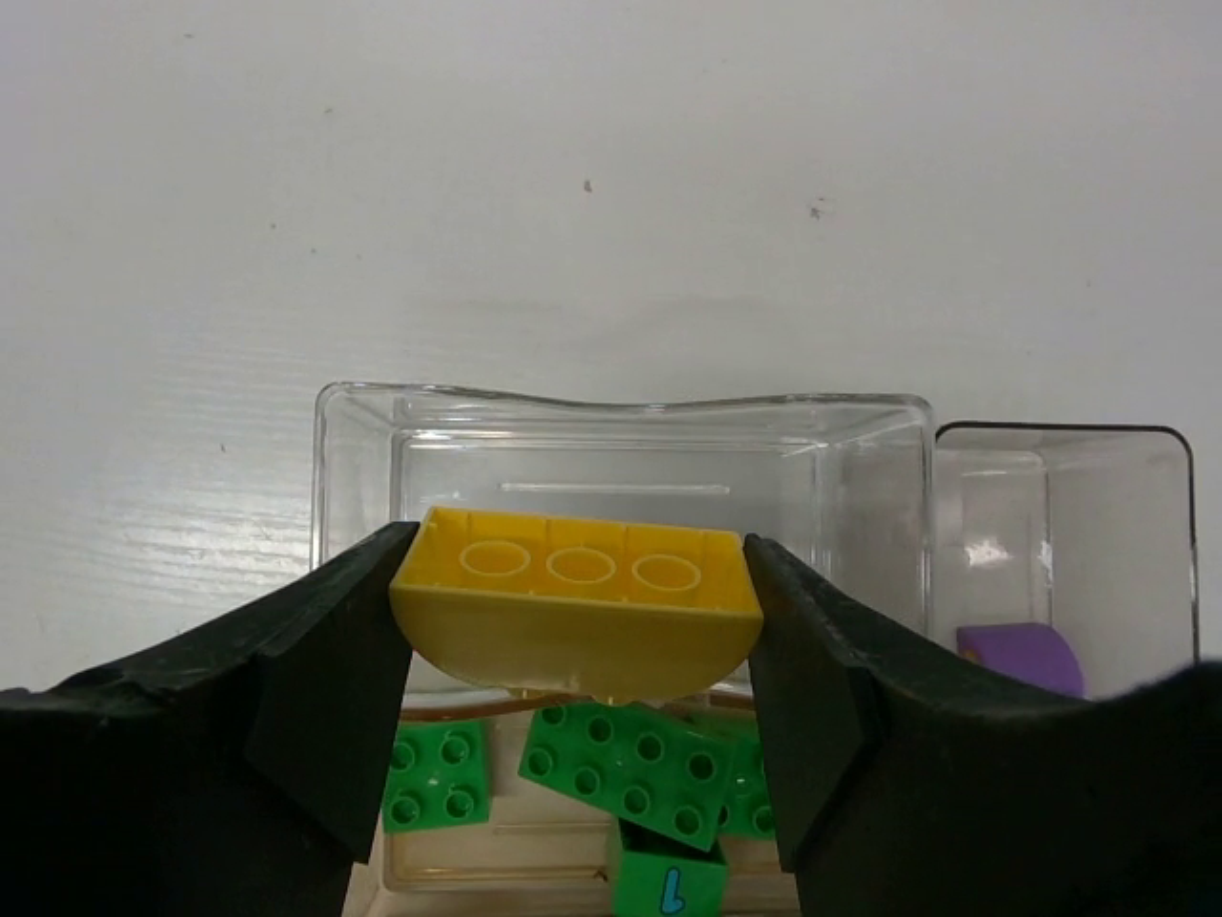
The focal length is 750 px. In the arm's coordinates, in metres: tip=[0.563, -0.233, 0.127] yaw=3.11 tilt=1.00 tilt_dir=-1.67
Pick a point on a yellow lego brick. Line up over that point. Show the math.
Yellow lego brick: pixel (617, 612)
Where the gripper would land: (580, 549)
Offset right in the picture ≈ 0.004 m
Offset up in the picture ≈ -0.010 m
Picture right, in the arm's axes = (cos(yaw), sin(yaw)) = (cos(3.11), sin(3.11)) = (-1.000, 0.032)
Picture up, in the arm's axes = (-sin(yaw), cos(yaw)) = (-0.032, -1.000)
Move = offset right * picture right + offset up * picture up = 0.004 * (-1.000, 0.032) + (-0.010) * (-0.032, -1.000) = (-0.004, 0.010) m
Target = tip + move = (0.563, -0.233) + (-0.004, 0.010) = (0.559, -0.223) m
Length of the move = sqrt((-0.004)^2 + 0.010^2) = 0.011 m
Lined up before the move (within 0.02 m)? 0.011 < 0.02, so yes
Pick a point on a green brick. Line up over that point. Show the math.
Green brick: pixel (440, 788)
Where the gripper would land: (580, 549)
Offset right in the picture ≈ -0.036 m
Offset up in the picture ≈ -0.071 m
Picture right, in the arm's axes = (cos(yaw), sin(yaw)) = (cos(3.11), sin(3.11)) = (-1.000, 0.032)
Picture up, in the arm's axes = (-sin(yaw), cos(yaw)) = (-0.032, -1.000)
Move = offset right * picture right + offset up * picture up = -0.036 * (-1.000, 0.032) + (-0.071) * (-0.032, -1.000) = (0.038, 0.070) m
Target = tip + move = (0.563, -0.233) + (0.038, 0.070) = (0.601, -0.163) m
Length of the move = sqrt(0.038^2 + 0.070^2) = 0.080 m
Lined up before the move (within 0.02 m)? 0.080 >= 0.02, so no
